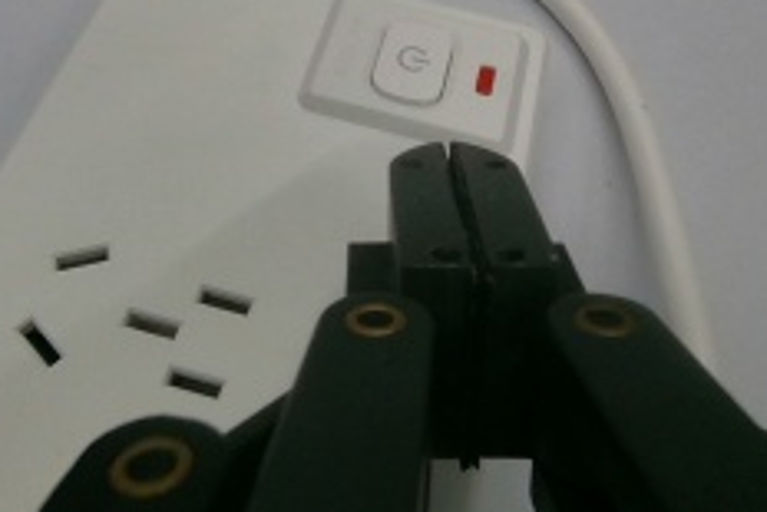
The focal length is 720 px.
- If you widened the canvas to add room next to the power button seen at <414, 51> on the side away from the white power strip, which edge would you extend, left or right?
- right
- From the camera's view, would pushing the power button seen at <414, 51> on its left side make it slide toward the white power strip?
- no
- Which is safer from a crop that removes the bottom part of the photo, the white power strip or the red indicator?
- the red indicator
